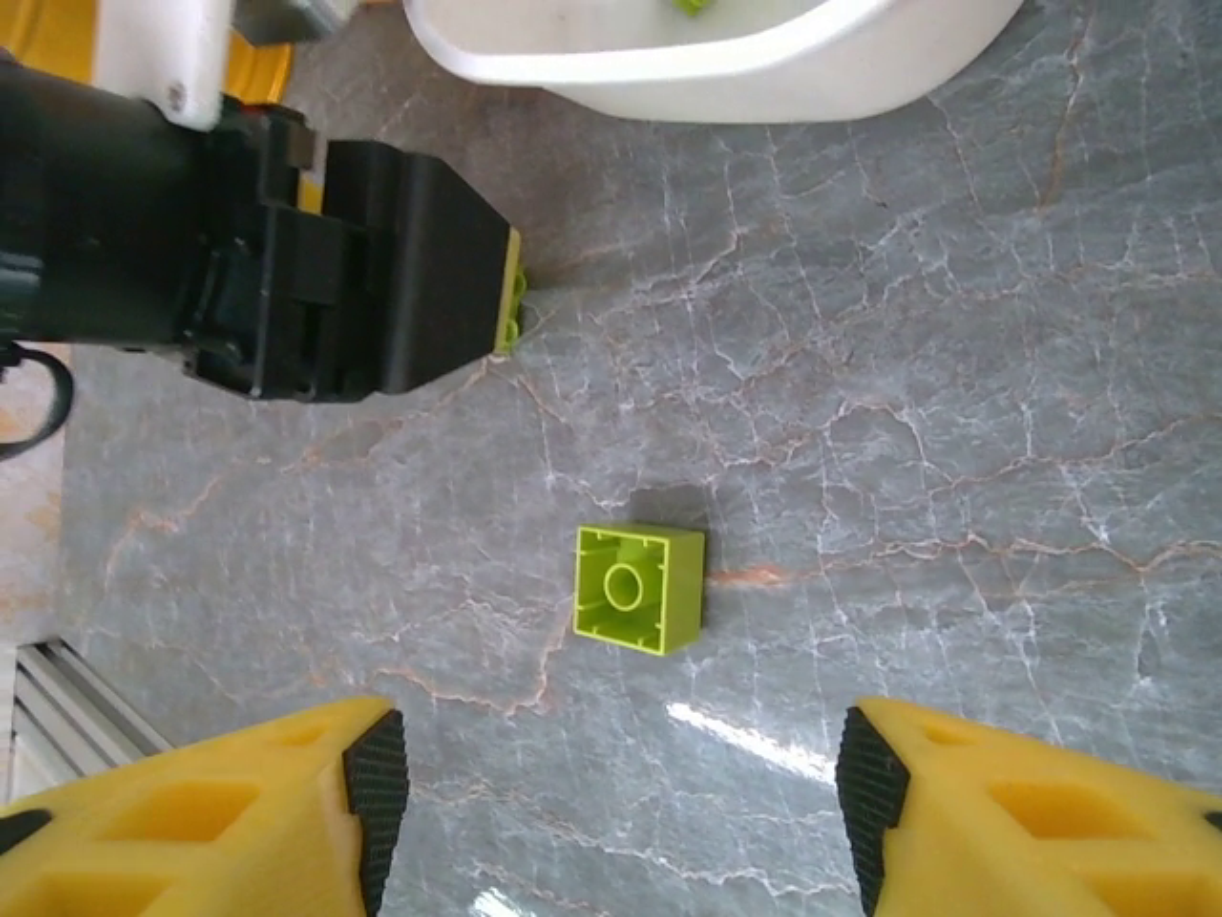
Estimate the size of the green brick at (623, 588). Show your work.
Physical size ≈ 3.6 cm
Edge pixels: (575, 586), (701, 592)
Apparent size = sqrt((701 - 575)^2 + (592 - 586)^2) = 126 px
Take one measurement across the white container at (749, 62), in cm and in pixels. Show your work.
Physical size ≈ 12.6 cm
Edge pixels: (438, 61), (969, 61)
Apparent size = 969 - 438 = 531 px
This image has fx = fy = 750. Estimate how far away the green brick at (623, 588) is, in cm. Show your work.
Depth = focal length * physical size / apparent size = 750 * 3.6 / 126 = 21.4 cm
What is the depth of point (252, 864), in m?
0.057
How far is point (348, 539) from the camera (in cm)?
32.6
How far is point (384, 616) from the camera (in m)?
0.310
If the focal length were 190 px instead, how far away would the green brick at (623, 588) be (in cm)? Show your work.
Depth = focal length * physical size / apparent size = 190 * 3.6 / 126 = 5.4 cm
